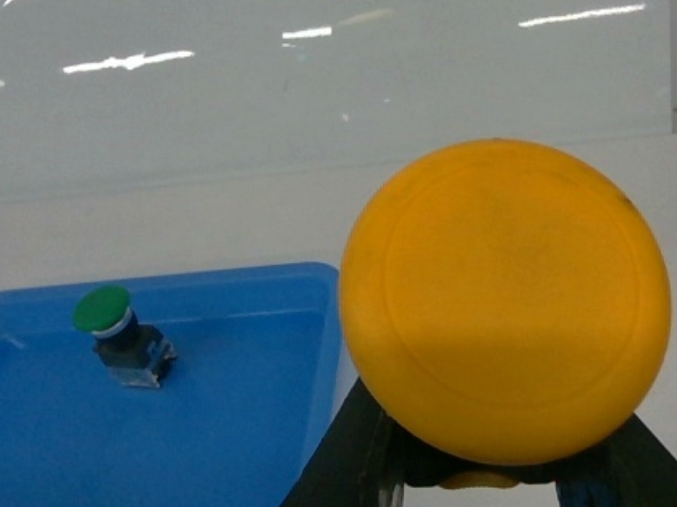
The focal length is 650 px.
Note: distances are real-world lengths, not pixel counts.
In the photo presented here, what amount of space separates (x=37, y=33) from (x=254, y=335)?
403mm

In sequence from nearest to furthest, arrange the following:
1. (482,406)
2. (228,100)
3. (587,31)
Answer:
(482,406)
(587,31)
(228,100)

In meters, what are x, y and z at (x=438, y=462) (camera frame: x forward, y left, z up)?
(0.077, -0.012, -0.025)

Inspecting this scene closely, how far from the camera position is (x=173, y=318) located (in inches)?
20.59

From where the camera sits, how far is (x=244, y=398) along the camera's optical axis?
453mm

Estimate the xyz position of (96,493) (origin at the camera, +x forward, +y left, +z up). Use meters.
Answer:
(0.434, 0.151, -0.151)

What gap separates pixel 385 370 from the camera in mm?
69

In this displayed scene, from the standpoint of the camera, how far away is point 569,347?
0.215ft

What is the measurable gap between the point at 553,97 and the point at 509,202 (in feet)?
1.815

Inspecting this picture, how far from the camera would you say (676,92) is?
1.797 ft

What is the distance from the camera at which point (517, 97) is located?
1.907ft

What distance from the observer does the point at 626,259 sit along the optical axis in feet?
0.221

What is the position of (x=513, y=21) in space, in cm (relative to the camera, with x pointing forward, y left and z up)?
(55.7, -15.8, 21.1)

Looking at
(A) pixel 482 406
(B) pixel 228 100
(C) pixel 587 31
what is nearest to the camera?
(A) pixel 482 406

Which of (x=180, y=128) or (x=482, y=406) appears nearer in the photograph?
(x=482, y=406)

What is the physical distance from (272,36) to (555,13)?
0.264 metres

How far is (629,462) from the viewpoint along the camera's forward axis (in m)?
0.068

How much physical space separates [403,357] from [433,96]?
56.1cm

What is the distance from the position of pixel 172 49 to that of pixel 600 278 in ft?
2.081

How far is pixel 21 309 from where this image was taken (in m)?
0.551

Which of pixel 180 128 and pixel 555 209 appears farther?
pixel 180 128

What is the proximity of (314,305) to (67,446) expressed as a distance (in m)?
0.190

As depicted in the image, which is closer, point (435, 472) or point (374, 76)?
point (435, 472)
